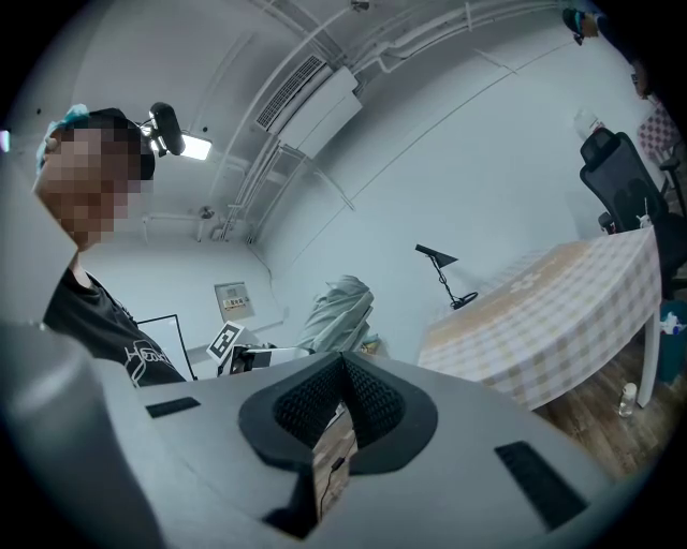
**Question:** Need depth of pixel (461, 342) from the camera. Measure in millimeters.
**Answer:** 540

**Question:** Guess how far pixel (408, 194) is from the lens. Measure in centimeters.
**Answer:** 138.9

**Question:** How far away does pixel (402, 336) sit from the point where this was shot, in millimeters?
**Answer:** 1486

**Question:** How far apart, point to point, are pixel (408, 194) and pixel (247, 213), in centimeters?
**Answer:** 237.5

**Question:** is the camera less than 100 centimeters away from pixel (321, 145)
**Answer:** No

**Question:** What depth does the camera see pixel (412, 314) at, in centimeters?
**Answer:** 142.6

